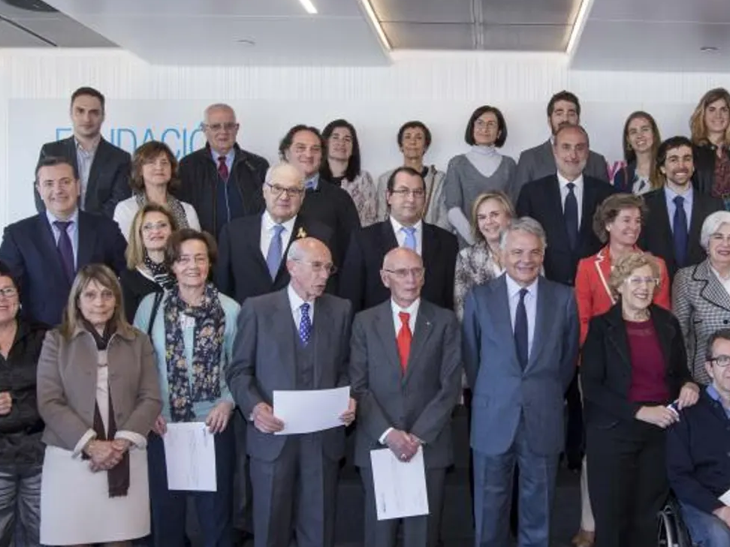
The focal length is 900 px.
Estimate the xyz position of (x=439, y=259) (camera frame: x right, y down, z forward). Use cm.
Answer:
(40, -7, 478)

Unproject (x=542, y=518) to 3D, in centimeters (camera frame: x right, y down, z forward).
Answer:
(80, 111, 397)

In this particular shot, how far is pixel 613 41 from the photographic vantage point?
6.00 metres

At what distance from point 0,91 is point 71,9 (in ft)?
6.27

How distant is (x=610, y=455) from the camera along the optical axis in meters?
3.89

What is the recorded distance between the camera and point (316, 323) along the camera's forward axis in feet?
13.3

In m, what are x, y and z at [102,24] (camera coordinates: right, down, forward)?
(-1.66, -1.59, 6.03)

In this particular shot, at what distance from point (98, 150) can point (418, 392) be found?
2890mm

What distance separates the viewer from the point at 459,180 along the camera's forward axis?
5.73 m

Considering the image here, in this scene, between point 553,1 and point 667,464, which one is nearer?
point 667,464

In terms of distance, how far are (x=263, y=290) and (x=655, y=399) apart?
2.00 m

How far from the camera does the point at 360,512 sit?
4.99 metres

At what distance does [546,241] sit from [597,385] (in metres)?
1.04

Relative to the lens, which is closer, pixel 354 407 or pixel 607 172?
pixel 354 407

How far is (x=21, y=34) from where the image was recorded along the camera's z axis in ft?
22.3

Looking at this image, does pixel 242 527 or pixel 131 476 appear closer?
pixel 131 476

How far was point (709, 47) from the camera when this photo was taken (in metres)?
6.05

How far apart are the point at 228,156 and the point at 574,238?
2210 millimetres

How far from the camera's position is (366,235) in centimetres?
476

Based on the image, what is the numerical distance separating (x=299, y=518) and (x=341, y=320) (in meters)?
0.92

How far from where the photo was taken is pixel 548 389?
3930 mm
